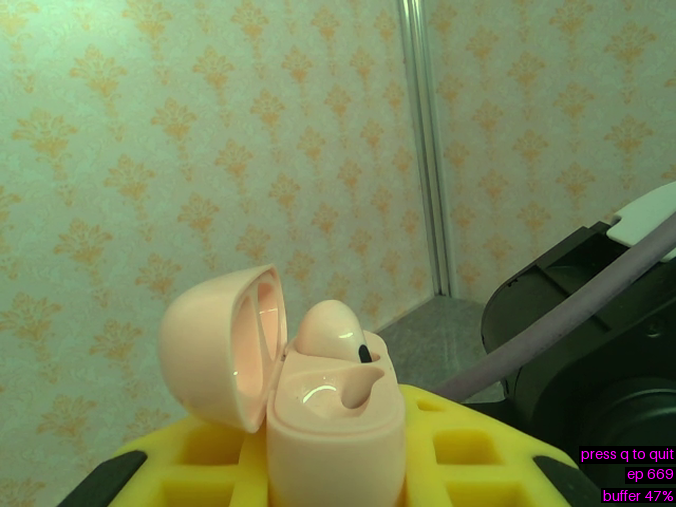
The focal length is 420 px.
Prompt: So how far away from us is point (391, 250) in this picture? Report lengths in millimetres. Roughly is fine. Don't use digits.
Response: Eight hundred twenty millimetres

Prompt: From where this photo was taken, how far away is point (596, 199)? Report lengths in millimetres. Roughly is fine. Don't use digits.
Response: Six hundred fifty-two millimetres

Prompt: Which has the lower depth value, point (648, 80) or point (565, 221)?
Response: Point (648, 80)

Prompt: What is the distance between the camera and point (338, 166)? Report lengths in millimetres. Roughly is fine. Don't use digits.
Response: Seven hundred fourteen millimetres

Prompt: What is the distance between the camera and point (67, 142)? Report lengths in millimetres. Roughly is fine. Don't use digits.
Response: Four hundred fifty-seven millimetres

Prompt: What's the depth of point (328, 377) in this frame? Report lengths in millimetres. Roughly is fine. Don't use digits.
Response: Seventy-two millimetres

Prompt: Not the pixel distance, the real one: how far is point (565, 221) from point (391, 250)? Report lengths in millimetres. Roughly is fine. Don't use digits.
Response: Three hundred eight millimetres

